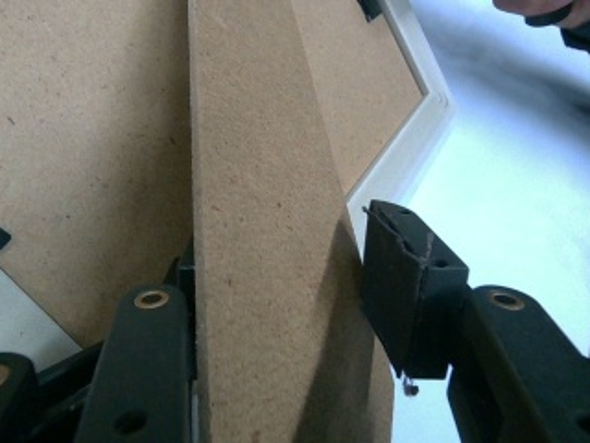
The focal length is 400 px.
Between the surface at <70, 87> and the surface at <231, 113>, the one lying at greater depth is the surface at <70, 87>.
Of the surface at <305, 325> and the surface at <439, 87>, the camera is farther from the surface at <439, 87>.
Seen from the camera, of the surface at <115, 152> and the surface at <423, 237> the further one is the surface at <115, 152>.
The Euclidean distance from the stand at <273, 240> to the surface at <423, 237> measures 3.3 centimeters.
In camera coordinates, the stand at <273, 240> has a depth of 9.1 centimeters.
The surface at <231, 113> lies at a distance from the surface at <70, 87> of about 7.6 centimeters.
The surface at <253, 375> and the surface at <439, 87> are 25.8 centimeters apart.
